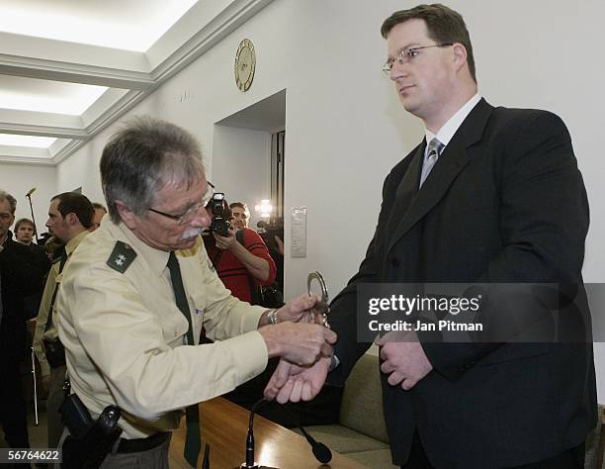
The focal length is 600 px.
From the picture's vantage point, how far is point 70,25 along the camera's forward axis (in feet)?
23.0

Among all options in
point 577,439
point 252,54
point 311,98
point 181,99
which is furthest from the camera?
point 181,99

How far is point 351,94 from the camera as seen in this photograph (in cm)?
396

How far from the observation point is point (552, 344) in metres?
1.27

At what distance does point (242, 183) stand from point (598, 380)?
445cm

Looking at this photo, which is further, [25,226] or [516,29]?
[25,226]

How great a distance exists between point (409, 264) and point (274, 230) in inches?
142

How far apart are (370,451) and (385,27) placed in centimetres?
205

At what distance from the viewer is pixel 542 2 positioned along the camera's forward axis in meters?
2.59

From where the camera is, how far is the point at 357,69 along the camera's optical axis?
390 cm

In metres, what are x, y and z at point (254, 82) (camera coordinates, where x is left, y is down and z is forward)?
(0.42, -1.34, 5.29)

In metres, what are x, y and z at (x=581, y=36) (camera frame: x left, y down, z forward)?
(-1.12, -0.80, 2.40)

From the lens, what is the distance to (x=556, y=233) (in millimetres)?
1222

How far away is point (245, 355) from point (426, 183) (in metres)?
0.60

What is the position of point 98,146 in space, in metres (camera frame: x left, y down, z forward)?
(3.61, -1.55, 10.55)

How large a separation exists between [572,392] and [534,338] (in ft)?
0.47

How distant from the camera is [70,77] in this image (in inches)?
290

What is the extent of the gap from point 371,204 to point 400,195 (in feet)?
7.11

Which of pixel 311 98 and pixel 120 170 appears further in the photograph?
pixel 311 98

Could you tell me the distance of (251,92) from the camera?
17.5 ft

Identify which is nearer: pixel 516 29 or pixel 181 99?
pixel 516 29

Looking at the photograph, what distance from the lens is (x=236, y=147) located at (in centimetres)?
627

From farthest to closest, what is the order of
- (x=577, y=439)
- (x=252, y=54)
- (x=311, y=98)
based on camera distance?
1. (x=252, y=54)
2. (x=311, y=98)
3. (x=577, y=439)
